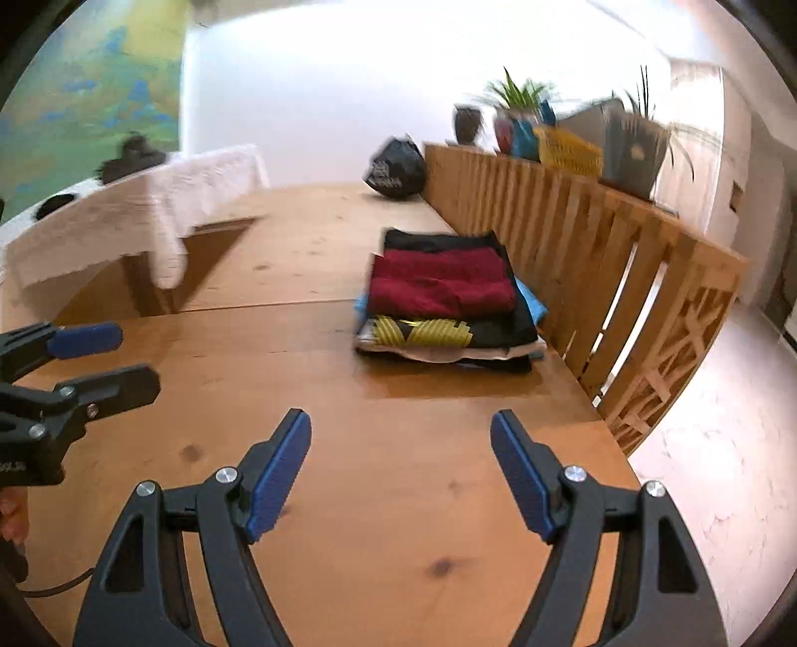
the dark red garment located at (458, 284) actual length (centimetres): 21.4
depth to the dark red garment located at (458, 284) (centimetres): 44.2
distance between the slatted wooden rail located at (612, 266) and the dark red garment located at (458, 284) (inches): 8.9
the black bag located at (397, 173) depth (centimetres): 115.5
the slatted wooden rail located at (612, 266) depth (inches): 12.5
